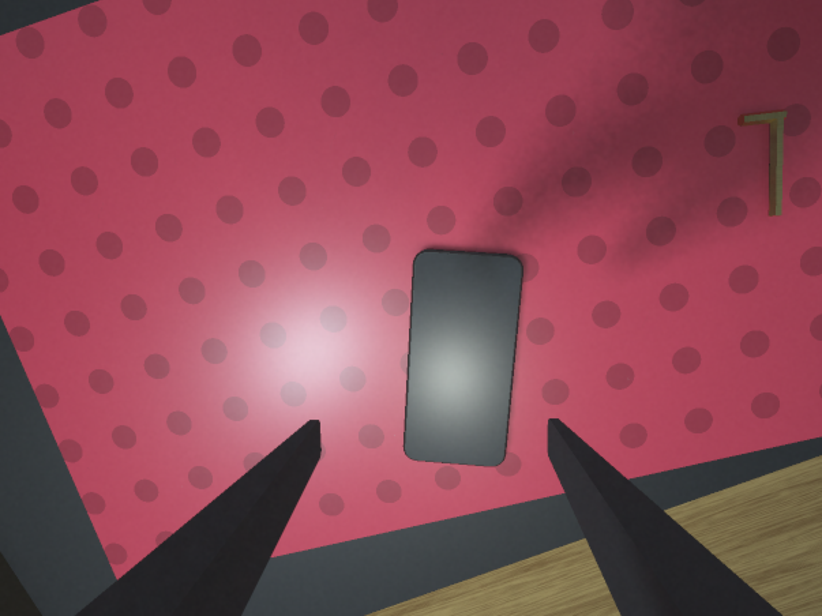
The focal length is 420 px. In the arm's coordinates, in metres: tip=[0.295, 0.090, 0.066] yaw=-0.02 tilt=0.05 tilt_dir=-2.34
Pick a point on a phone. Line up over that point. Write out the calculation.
Phone: at (461, 356)
Going straight down, the gripper lands at: (443, 336)
Offset right in the picture ≈ 0.011 m
Offset up in the picture ≈ -0.014 m
Picture right, in the arm's axes = (cos(yaw), sin(yaw)) = (cos(-0.02), sin(-0.02)) = (1.000, -0.020)
Picture up, in the arm's axes = (-sin(yaw), cos(yaw)) = (0.020, 1.000)
Move = offset right × picture right + offset up × picture up = 0.011 × (1.000, -0.020) + (-0.014) × (0.020, 1.000) = (0.011, -0.014) m
Target = tip + move = (0.295, 0.090) + (0.011, -0.014) = (0.306, 0.076) m
Length of the move = √(0.011² + (-0.014)²) = 0.018 m
Lined up to begin with (within 0.02 m)? 0.018 < 0.02, so yes
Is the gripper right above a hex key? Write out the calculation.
Hex key: at (773, 153)
Going straight down, the gripper lands at: (443, 336)
Offset right in the picture ≈ 0.200 m
Offset up in the picture ≈ 0.113 m
Picture right, in the arm's axes = (cos(yaw), sin(yaw)) = (cos(-0.02), sin(-0.02)) = (1.000, -0.020)
Picture up, in the arm's axes = (-sin(yaw), cos(yaw)) = (0.020, 1.000)
Move = offset right × picture right + offset up × picture up = 0.200 × (1.000, -0.020) + 0.113 × (0.020, 1.000) = (0.202, 0.109) m
Target = tip + move = (0.295, 0.090) + (0.202, 0.109) = (0.497, 0.199) m
Length of the move = √(0.202² + 0.109²) = 0.230 m
Lined up (within 0.02 m)? 0.230 ≥ 0.02, so no
